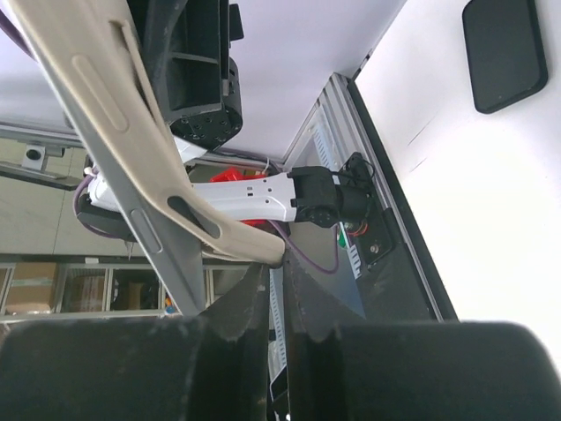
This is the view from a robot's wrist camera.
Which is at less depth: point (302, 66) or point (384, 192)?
point (384, 192)
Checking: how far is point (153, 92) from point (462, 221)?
41.0 cm
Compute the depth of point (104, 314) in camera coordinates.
239.7 cm
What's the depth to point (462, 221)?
42.2 cm
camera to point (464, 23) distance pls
42.4 cm
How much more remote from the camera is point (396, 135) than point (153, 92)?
42.2 cm
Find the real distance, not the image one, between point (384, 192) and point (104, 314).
244.1 cm
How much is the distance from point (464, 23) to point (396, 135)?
16.9 cm
